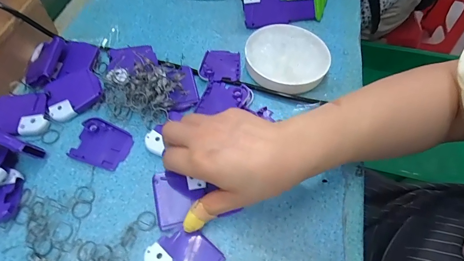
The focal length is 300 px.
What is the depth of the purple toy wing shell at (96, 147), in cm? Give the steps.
Opposite edges: (82, 123), (131, 147)
Real size ≈ 6.1 cm
Size in the image = √((131 - 82)² + (147 - 123)²) = 55 px
Distance = focal length · real size / size in the image = 300 · 6.1 / 55 = 33.3 cm
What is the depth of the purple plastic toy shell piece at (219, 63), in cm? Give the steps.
Opposite edges: (199, 68), (240, 68)
Real size ≈ 5.4 cm
Size in the image = 240 - 199 = 41 px
Distance = focal length · real size / size in the image = 300 · 5.4 / 41 = 39.5 cm
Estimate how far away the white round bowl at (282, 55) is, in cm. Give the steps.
Opposite edges: (245, 59), (331, 59)
Real size ≈ 11.3 cm
Size in the image = 331 - 245 = 86 px
Distance = focal length · real size / size in the image = 300 · 11.3 / 86 = 39.4 cm
